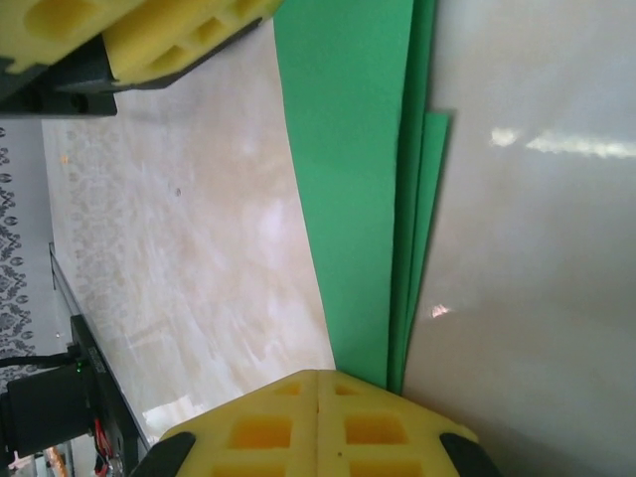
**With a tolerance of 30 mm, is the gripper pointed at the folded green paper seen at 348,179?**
no

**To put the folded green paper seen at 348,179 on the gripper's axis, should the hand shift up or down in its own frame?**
up

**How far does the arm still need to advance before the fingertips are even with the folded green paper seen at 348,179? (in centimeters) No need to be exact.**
1

